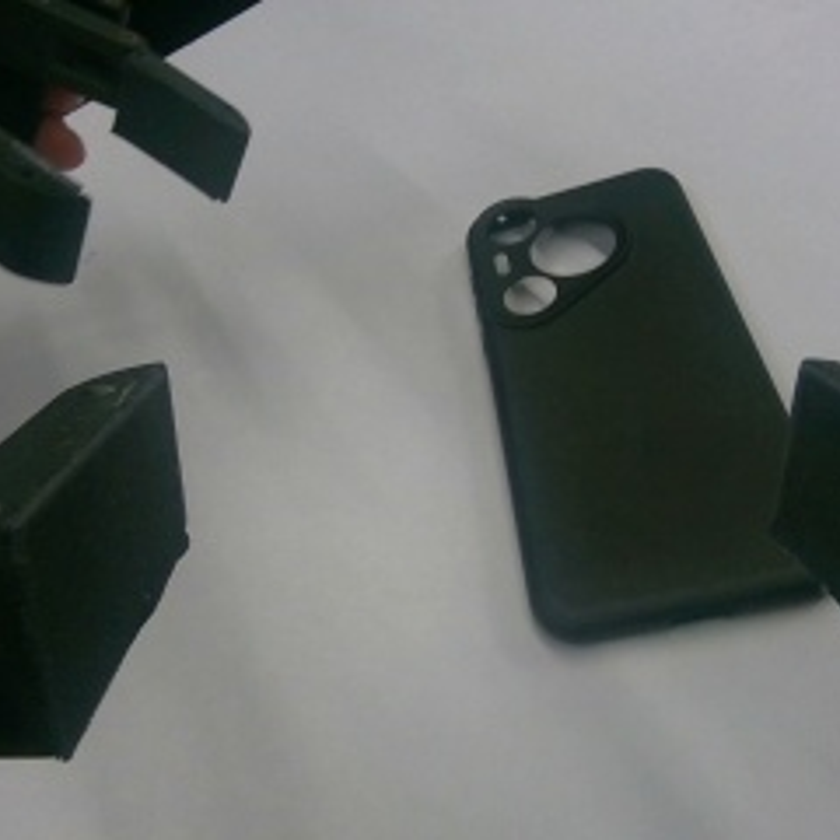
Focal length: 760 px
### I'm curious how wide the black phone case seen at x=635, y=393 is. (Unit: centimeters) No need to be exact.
8

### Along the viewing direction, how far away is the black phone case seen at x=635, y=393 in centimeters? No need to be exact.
22

